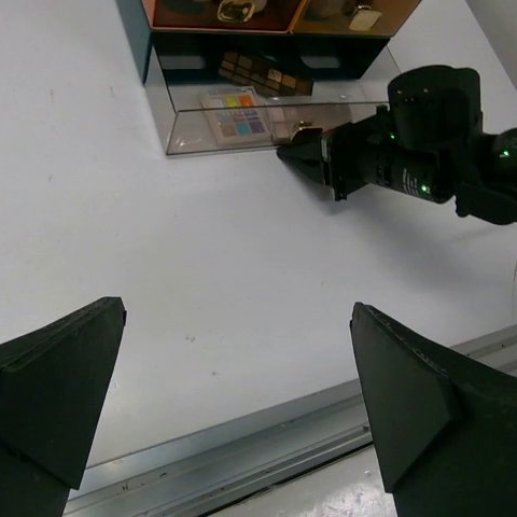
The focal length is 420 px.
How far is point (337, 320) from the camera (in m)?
0.47
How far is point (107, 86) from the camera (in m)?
0.48
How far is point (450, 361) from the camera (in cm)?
9.1
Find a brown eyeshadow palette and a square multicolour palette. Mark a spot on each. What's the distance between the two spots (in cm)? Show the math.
Brown eyeshadow palette: pixel (243, 69), depth ≈ 54.7 cm
Square multicolour palette: pixel (236, 123), depth ≈ 48.5 cm
Offset across the image ≈ 9.1 cm
Depth offset = 54.7 − 48.5 = 6.2 cm
Total distance = √(offset across the image² + depth offset²) = √(9.1² + 6.2²) = 11.0 cm
